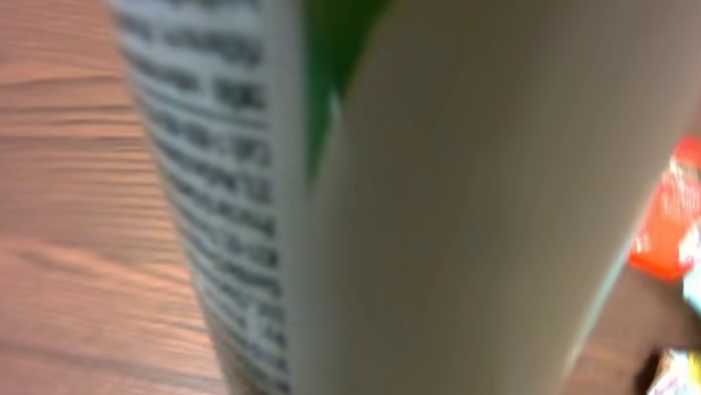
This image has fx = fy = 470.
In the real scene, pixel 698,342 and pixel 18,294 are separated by 18.6 inches, point to point.
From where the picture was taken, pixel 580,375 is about 12.2 inches away.
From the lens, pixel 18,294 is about 13.1 inches away.
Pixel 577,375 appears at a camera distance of 12.2 inches.
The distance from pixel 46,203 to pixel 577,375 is 15.0 inches.
